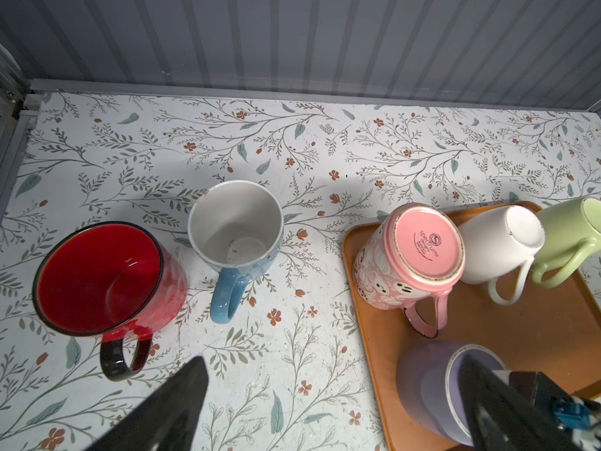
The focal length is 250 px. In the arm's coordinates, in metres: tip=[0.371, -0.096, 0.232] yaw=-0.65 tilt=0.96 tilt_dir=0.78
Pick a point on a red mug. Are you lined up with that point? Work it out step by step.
Red mug: at (110, 280)
Where the gripper would land if lowered straight down: (295, 366)
Offset right in the picture ≈ -0.199 m
Offset up in the picture ≈ 0.077 m
Picture right, in the arm's axes = (cos(yaw), sin(yaw)) = (cos(-0.65), sin(-0.65)) = (0.796, -0.605)
Picture up, in the arm's axes = (-sin(yaw), cos(yaw)) = (0.605, 0.796)
Move = offset right × picture right + offset up × picture up = -0.199 × (0.796, -0.605) + 0.077 × (0.605, 0.796) = (-0.112, 0.182) m
Goal = tip + move = (0.371, -0.096) + (-0.112, 0.182) = (0.259, 0.086) m
Distance to move = √((-0.112)² + 0.182²) = 0.214 m
Lined up (within 0.02 m)? 0.214 ≥ 0.02, so no
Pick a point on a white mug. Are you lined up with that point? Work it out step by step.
White mug: at (503, 235)
Where the gripper would land if lowered straight down: (295, 366)
Offset right in the picture ≈ 0.223 m
Offset up in the picture ≈ 0.123 m
Picture right, in the arm's axes = (cos(yaw), sin(yaw)) = (cos(-0.65), sin(-0.65)) = (0.796, -0.605)
Picture up, in the arm's axes = (-sin(yaw), cos(yaw)) = (0.605, 0.796)
Move = offset right × picture right + offset up × picture up = 0.223 × (0.796, -0.605) + 0.123 × (0.605, 0.796) = (0.252, -0.037) m
Goal = tip + move = (0.371, -0.096) + (0.252, -0.037) = (0.623, -0.133) m
Distance to move = √(0.252² + (-0.037)²) = 0.255 m
Lined up (within 0.02 m)? 0.255 ≥ 0.02, so no
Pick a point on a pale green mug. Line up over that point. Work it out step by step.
Pale green mug: at (581, 224)
Where the gripper would land if lowered straight down: (295, 366)
Offset right in the picture ≈ 0.345 m
Offset up in the picture ≈ 0.146 m
Picture right, in the arm's axes = (cos(yaw), sin(yaw)) = (cos(-0.65), sin(-0.65)) = (0.796, -0.605)
Picture up, in the arm's axes = (-sin(yaw), cos(yaw)) = (0.605, 0.796)
Move = offset right × picture right + offset up × picture up = 0.345 × (0.796, -0.605) + 0.146 × (0.605, 0.796) = (0.363, -0.093) m
Goal = tip + move = (0.371, -0.096) + (0.363, -0.093) = (0.734, -0.189) m
Distance to move = √(0.363² + (-0.093)²) = 0.375 m
Lined up already (within 0.02 m)? 0.375 ≥ 0.02, so no
